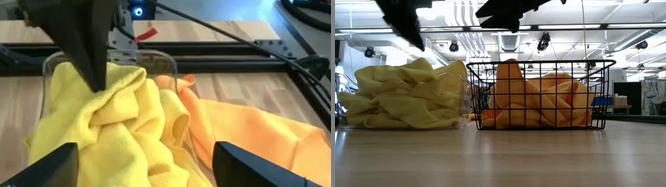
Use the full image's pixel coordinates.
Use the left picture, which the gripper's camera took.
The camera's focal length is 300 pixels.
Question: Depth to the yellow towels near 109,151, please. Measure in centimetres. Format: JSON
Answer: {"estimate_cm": 25.9}

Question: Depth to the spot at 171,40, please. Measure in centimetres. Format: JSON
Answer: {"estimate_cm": 62.1}

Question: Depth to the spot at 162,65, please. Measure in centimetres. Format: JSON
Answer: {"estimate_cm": 40.5}

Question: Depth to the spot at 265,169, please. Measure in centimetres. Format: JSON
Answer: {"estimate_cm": 8.5}

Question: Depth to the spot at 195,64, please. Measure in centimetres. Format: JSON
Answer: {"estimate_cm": 55.5}

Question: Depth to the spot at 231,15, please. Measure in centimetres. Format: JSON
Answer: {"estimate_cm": 250.2}

